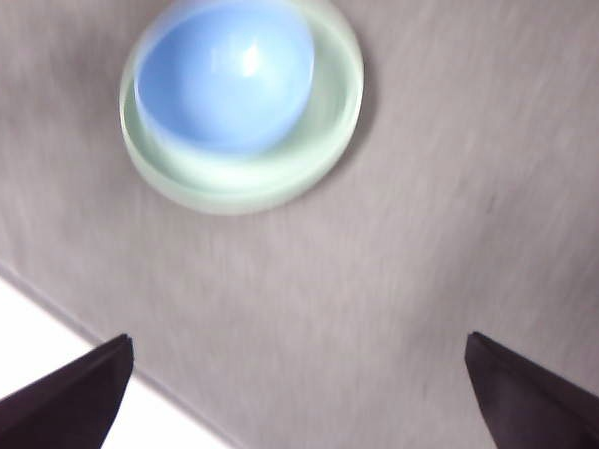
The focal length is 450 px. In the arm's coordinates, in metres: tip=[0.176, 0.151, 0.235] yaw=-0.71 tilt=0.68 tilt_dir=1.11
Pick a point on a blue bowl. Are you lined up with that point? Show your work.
Blue bowl: pixel (225, 65)
Where the gripper would land if lowered straight down: (355, 361)
Gap right in the picture ≈ -0.102 m
Gap up in the picture ≈ 0.242 m
Picture right, in the arm's axes = (cos(yaw), sin(yaw)) = (cos(-0.71), sin(-0.71)) = (0.758, -0.652)
Picture up, in the arm's axes = (-sin(yaw), cos(yaw)) = (0.652, 0.758)
Move = gap right × picture right + gap up × picture up = -0.102 × (0.758, -0.652) + 0.242 × (0.652, 0.758) = (0.080, 0.250) m
Goal = tip + move = (0.176, 0.151) + (0.080, 0.250) = (0.256, 0.401) m
Distance to move = √(0.080² + 0.250²) = 0.262 m
Lined up (within 0.02 m)? 0.262 ≥ 0.02, so no
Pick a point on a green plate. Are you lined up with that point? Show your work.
Green plate: pixel (207, 182)
Where the gripper would land if lowered straight down: (355, 361)
Gap right in the picture ≈ -0.116 m
Gap up in the picture ≈ 0.139 m
Picture right, in the arm's axes = (cos(yaw), sin(yaw)) = (cos(-0.71), sin(-0.71)) = (0.758, -0.652)
Picture up, in the arm's axes = (-sin(yaw), cos(yaw)) = (0.652, 0.758)
Move = gap right × picture right + gap up × picture up = -0.116 × (0.758, -0.652) + 0.139 × (0.652, 0.758) = (0.003, 0.181) m
Goal = tip + move = (0.176, 0.151) + (0.003, 0.181) = (0.179, 0.332) m
Distance to move = √(0.003² + 0.181²) = 0.181 m
Lined up (within 0.02 m)? 0.181 ≥ 0.02, so no
